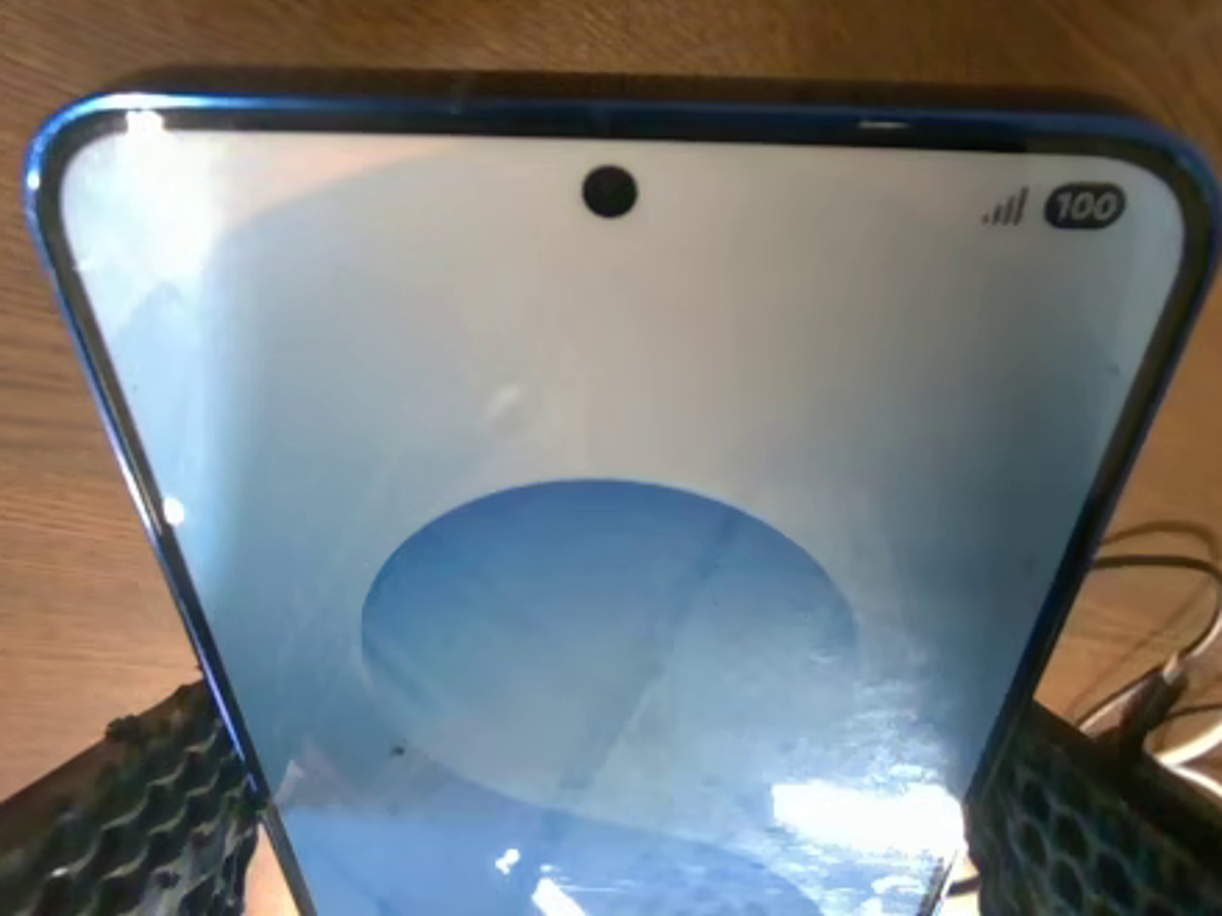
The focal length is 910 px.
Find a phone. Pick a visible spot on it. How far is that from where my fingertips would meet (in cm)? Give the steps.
Where the fingertips would meet: at (622, 736), depth ~ 9.5 cm
Phone: at (624, 396), depth ~ 6.6 cm
Ahead = object depth - fingertip depth = 6.6 - 9.5 = -2.9 cm
Right of the fingertips ~ 0.1 cm
Down from the fingertips ~ -3.5 cm
Straight-line distance = sqrt(ahead**2 + right**2 + down**2) = sqrt((-2.9)**2 + 0.1**2 + (-3.5)**2) = 4.5 cm
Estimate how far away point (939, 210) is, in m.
0.06
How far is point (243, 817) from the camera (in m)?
0.09
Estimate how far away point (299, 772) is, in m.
0.09
